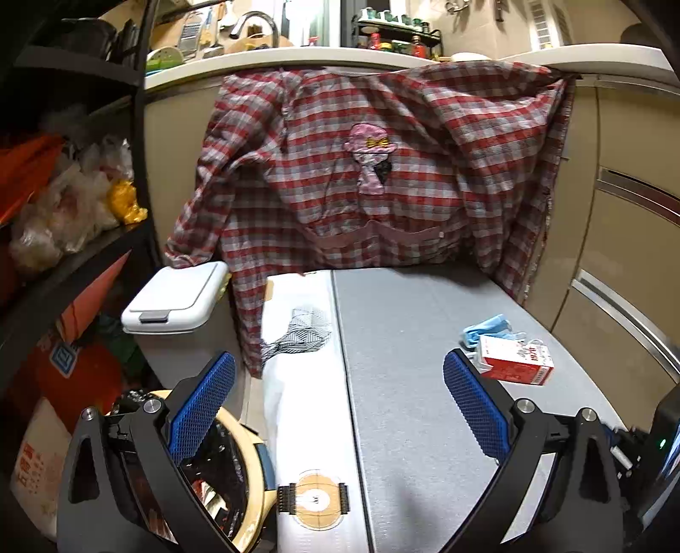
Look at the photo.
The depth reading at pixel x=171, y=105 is forty-one centimetres.
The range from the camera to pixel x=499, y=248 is forty-seven centimetres.
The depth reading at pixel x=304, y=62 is forty-three centimetres.
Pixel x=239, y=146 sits forty-five centimetres from the camera.
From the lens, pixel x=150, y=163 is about forty-six centimetres away.
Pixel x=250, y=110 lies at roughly forty-three centimetres from the camera.
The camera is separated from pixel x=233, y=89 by forty-two centimetres.
